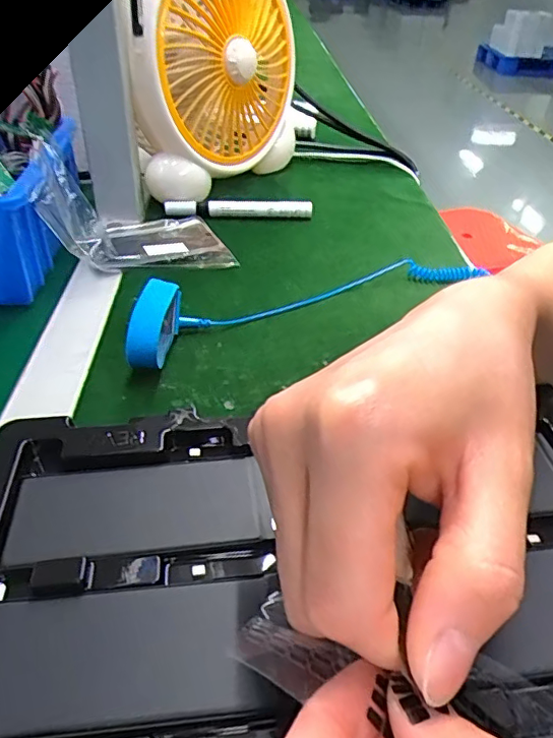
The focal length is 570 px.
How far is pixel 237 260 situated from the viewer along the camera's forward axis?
0.474 m

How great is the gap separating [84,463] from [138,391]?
0.355 feet

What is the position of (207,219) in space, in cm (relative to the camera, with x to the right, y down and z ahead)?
(-6.6, -14.5, 54.6)

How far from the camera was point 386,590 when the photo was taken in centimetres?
12.7

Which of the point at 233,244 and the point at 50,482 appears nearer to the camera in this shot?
the point at 50,482

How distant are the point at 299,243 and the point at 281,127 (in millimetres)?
198

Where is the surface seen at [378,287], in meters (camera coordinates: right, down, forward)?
(0.083, -0.066, 0.458)

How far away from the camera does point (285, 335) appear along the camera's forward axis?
0.400 m

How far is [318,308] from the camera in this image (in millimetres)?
428

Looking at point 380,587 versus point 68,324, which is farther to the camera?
point 68,324

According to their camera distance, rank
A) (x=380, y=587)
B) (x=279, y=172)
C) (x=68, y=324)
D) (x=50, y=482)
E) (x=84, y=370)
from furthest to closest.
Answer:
(x=279, y=172) → (x=68, y=324) → (x=84, y=370) → (x=50, y=482) → (x=380, y=587)

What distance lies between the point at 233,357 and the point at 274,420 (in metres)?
0.231

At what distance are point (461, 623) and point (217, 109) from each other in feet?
1.811

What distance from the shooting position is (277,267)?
47.3 centimetres

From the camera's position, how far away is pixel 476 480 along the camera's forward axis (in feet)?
0.455

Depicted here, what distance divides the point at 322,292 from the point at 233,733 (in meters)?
0.326

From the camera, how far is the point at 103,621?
188 millimetres

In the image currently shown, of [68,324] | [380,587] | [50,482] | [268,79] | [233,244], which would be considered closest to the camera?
[380,587]

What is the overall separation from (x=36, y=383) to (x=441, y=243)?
37.1cm

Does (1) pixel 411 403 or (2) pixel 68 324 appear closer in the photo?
(1) pixel 411 403

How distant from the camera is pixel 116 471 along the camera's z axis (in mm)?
240

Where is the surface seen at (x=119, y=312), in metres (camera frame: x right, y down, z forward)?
(-0.116, -0.042, 0.417)

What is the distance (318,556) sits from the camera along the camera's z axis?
0.425 feet
